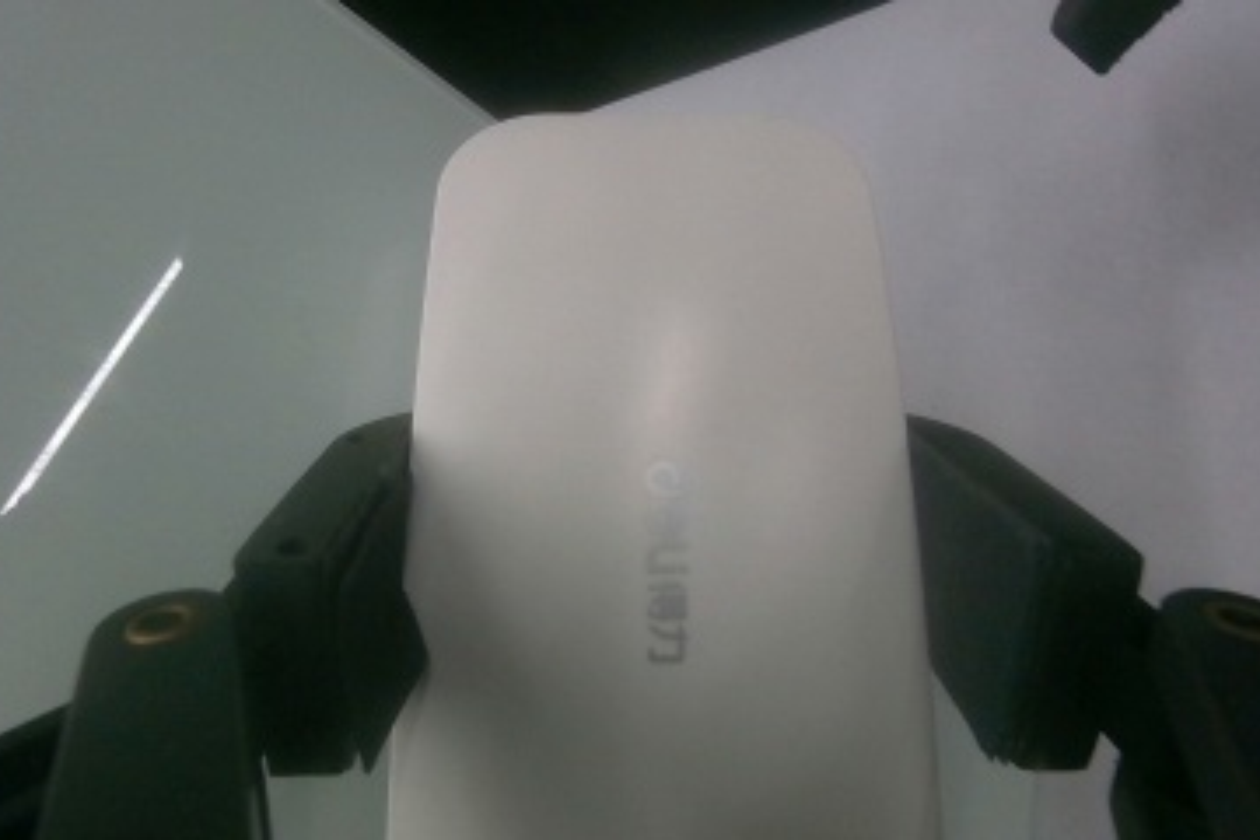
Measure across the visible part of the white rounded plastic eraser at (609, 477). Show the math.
Actual span ≈ 5.6 cm
Endpoints: (414, 477), (908, 477)
Span in pixels = 908 − 414 = 494 px
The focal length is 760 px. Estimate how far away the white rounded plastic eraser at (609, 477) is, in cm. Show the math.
Depth = focal length × actual span / span in pixels = 760 × 5.6 / 494 = 8.6 cm
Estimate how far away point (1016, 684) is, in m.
0.070
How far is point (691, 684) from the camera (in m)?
0.077
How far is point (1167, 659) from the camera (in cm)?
6.0
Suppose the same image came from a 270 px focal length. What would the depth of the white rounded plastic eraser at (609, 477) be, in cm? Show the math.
Depth = focal length × actual span / span in pixels = 270 × 5.6 / 494 = 3.1 cm
